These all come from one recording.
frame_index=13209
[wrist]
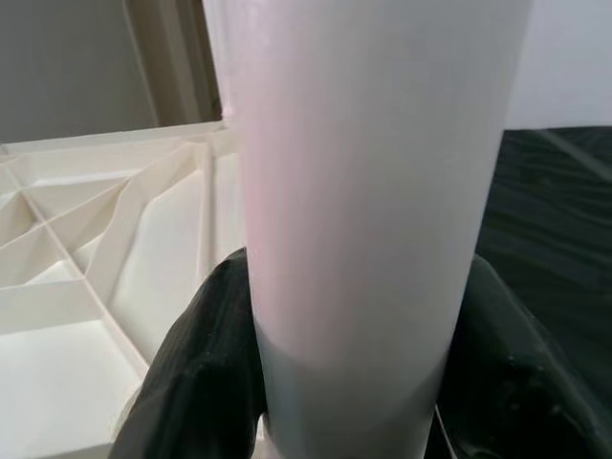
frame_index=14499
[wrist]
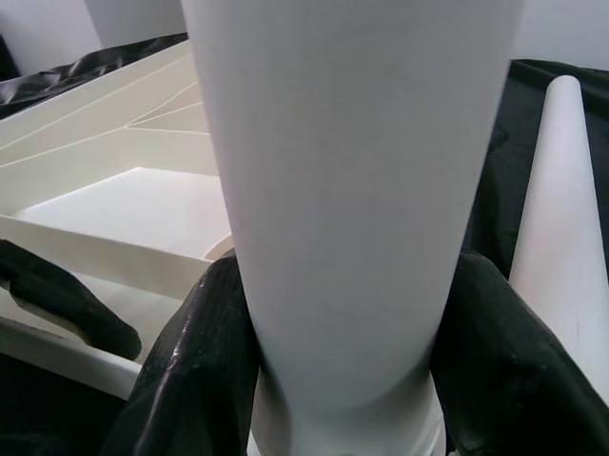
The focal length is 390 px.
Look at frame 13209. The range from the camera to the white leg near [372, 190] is fifty-one millimetres.
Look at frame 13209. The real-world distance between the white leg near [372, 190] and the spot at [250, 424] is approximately forty-two millimetres.
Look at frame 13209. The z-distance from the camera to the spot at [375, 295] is fifty-three millimetres.
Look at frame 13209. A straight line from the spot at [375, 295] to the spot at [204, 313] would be twenty-seven millimetres long.
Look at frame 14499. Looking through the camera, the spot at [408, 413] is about sixty-nine millimetres away.
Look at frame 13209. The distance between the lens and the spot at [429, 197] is fifty-two millimetres.
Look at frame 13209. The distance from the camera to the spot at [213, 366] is fifty-four millimetres.
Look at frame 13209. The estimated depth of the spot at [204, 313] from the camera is sixty-one millimetres.
